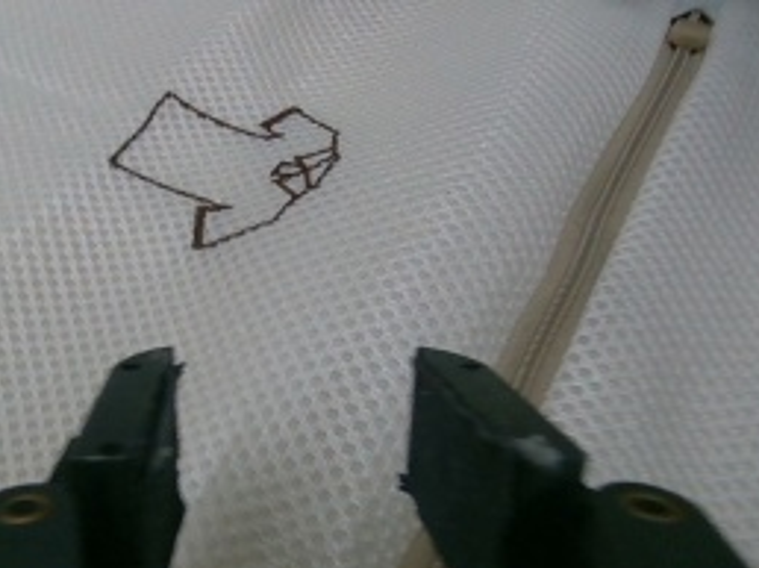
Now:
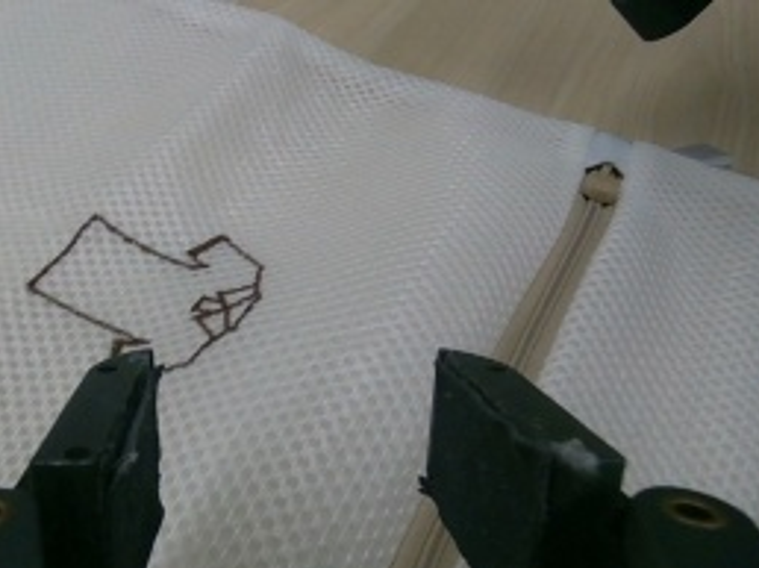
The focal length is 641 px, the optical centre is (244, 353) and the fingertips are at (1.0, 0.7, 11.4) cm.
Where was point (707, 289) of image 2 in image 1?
out of view
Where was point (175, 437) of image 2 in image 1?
[261, 296]
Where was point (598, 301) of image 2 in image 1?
[687, 145]
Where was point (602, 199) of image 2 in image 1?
[691, 46]
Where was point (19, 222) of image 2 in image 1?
[94, 104]
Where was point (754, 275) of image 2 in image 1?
out of view
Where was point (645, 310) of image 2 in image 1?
[738, 154]
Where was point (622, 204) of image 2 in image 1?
[712, 49]
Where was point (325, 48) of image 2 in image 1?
out of view
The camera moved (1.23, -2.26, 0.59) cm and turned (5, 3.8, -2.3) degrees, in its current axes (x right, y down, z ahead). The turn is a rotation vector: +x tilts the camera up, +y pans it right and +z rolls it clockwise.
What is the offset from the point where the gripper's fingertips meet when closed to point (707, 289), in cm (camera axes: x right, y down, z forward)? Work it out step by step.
In image 1: out of view, so can't triangulate
Depth by eye: about 19.7 cm
Right of the camera: about 14.4 cm
Down from the camera: about -2.0 cm
Offset = (right, down, depth) - fingertips = (14.4, -2.0, 19.7) - (1.0, 0.7, 11.4) = (13.4, -2.7, 8.3) cm
Between the fingers? no
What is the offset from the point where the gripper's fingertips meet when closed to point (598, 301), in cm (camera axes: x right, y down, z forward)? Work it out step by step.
In image 1: (687, 145)
Lens distortion: small
Without the rotation = (687, 145) rotated by (-5, -3.8, 2.3) degrees = (624, 228)
Parallax in y = 228 - 301 = -73 px
Pixels from centre = 228 - 353 = -125 px
Depth = (focal length * move down - pixels from centre * move ahead) / parallax = (641 * (-2.26) - (-125) * 0.59) / (-73) = (-1448.66 - (-73.75)) / (-73) = -1374.91 / (-73) = 18.8 cm
Right of the camera = (x - centre x) * depth / focal length = (598 - 244) * 18.8 / 641 = 10.4 cm
Down from the camera = (y - centre y) * depth / focal length = (301 - 353) * 18.8 / 641 = -1.5 cm
Offset = (right, down, depth) - fingertips = (10.4, -1.5, 18.8) - (1.0, 0.7, 11.4) = (9.4, -2.2, 7.4) cm
Between the fingers? no
